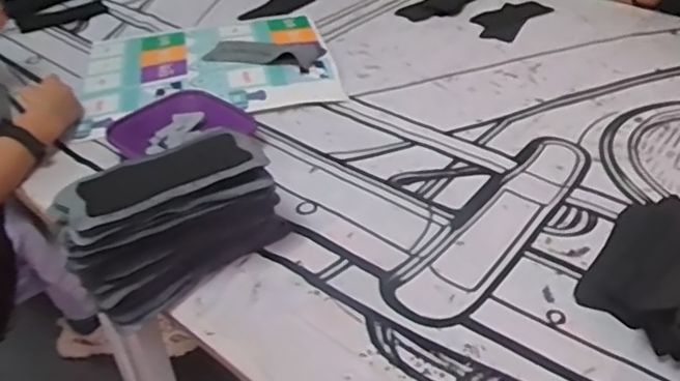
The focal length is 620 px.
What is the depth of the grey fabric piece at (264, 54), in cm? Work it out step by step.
Edge pixels: (205, 54), (320, 57)
Real span ~ 22.2 cm
Span in pixels = sqrt((320 - 205)**2 + (57 - 54)**2) = 115 px
Depth = focal length * real span / span in pixels = 620 * 22.2 / 115 = 119.7 cm
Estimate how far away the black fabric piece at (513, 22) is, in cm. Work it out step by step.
Edge pixels: (479, 36), (552, 8)
Real span ~ 16.9 cm
Span in pixels = sqrt((552 - 479)**2 + (36 - 8)**2) = 78 px
Depth = focal length * real span / span in pixels = 620 * 16.9 / 78 = 134.3 cm
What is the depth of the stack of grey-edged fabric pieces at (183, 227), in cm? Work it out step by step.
Edge pixels: (66, 264), (274, 185)
Real span ~ 26.5 cm
Span in pixels = sqrt((274 - 66)**2 + (264 - 185)**2) = 222 px
Depth = focal length * real span / span in pixels = 620 * 26.5 / 222 = 74.0 cm
